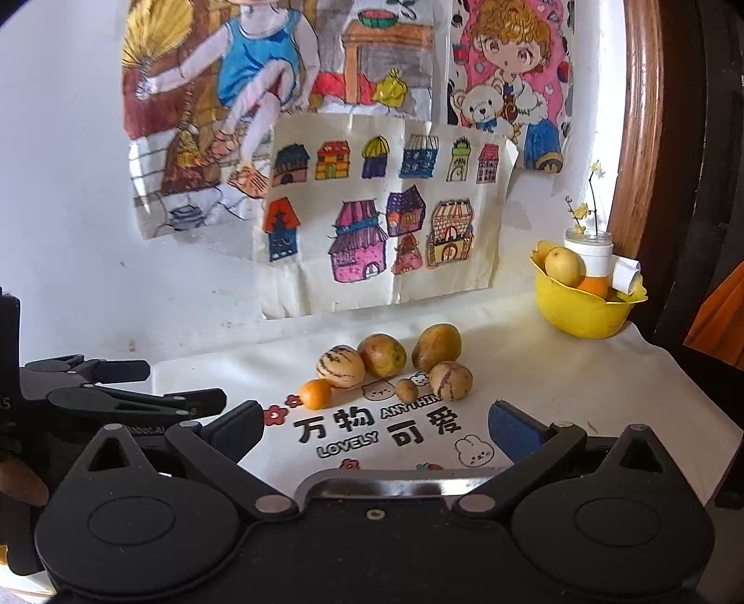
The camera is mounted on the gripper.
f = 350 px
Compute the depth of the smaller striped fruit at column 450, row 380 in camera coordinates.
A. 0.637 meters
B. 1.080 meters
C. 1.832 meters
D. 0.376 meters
D
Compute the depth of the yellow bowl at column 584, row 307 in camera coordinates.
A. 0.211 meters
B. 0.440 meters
B
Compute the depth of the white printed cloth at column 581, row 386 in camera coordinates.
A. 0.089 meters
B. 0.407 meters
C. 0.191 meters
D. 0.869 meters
B
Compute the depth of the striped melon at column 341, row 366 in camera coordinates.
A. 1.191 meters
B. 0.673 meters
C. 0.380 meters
C
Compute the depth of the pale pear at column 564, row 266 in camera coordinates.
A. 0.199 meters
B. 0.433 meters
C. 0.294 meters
B
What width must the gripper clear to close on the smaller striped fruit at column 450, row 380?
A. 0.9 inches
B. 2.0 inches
B
